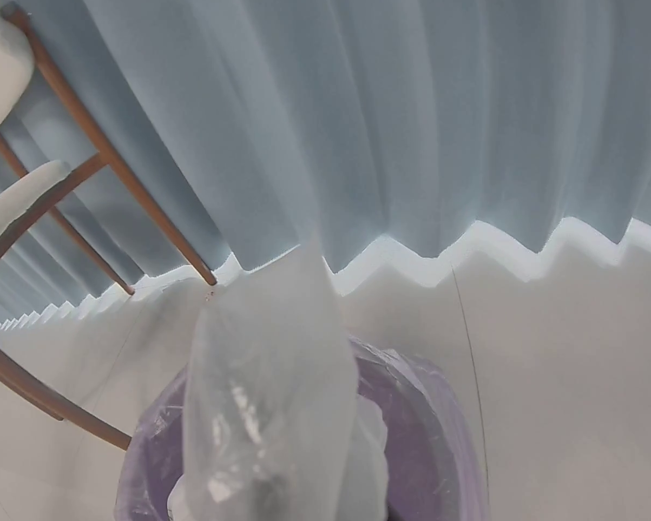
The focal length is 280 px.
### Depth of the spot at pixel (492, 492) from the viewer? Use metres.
0.234 m

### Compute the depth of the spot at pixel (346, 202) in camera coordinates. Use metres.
0.492 m

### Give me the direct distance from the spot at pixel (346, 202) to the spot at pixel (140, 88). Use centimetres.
38.6 cm

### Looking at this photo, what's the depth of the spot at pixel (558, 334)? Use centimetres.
35.9 cm

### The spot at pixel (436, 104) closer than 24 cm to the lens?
no

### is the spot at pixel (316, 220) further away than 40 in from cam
no

